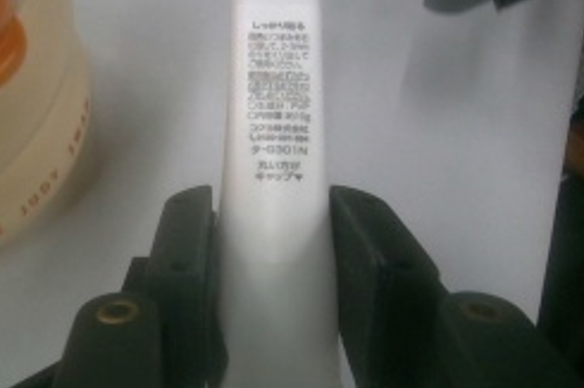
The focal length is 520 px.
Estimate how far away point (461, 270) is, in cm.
16.5
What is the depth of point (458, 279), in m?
0.16
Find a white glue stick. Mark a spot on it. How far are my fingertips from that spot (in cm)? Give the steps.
Where the fingertips would meet: pixel (266, 232), depth: about 11.4 cm
White glue stick: pixel (275, 253), depth: about 9.4 cm
Ahead = object depth - fingertip depth = 9.4 - 11.4 = -2.0 cm
Right of the fingertips: about 0.0 cm
Down from the fingertips: about 0.3 cm
Straight-line distance = sqrt(ahead^2 + right^2 + down^2) = sqrt((-2.0)^2 + 0.0^2 + 0.3^2) = 2.0 cm
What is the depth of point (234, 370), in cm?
8.9
